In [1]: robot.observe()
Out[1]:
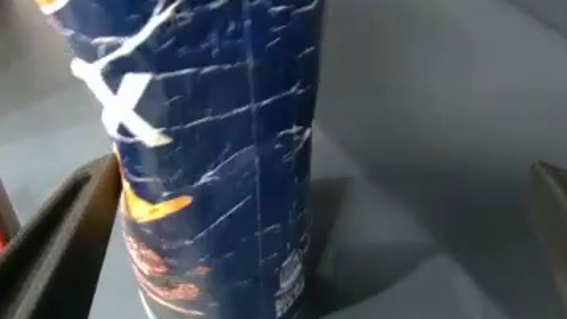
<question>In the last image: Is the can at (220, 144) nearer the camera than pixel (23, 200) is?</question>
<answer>Yes</answer>
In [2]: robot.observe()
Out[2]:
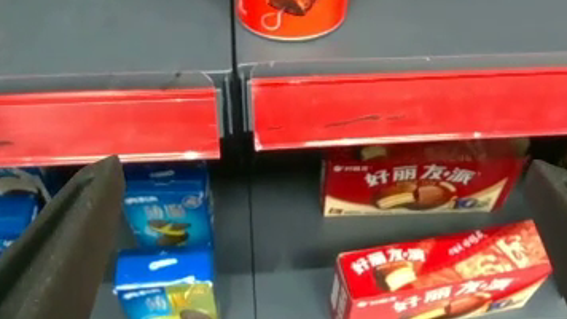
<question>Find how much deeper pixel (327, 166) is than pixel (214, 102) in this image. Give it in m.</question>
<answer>0.370m</answer>
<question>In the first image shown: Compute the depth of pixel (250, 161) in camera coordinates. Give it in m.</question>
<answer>0.125m</answer>
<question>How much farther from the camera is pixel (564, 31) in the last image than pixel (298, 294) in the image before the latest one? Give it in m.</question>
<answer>0.114m</answer>
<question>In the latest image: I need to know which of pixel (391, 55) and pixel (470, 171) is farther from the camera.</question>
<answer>Pixel (470, 171)</answer>
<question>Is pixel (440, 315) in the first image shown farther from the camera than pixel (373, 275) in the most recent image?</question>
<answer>No</answer>
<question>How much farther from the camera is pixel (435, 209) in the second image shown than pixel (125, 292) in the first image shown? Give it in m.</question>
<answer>0.522m</answer>
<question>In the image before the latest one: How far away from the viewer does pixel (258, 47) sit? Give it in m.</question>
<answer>0.104m</answer>
